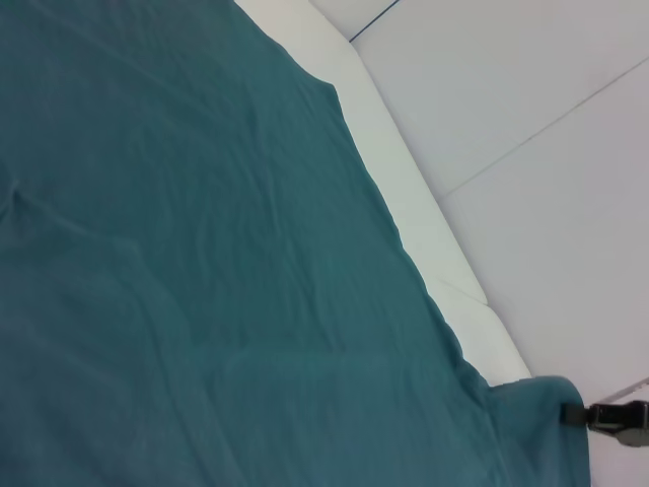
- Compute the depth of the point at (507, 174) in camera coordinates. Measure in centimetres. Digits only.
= 93.0
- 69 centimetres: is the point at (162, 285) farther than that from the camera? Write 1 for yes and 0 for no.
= 0
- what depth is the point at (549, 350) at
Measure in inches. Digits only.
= 33.2
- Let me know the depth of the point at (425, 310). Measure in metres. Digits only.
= 0.606
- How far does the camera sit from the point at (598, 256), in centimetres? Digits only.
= 82.6
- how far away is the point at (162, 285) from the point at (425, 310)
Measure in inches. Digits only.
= 14.1
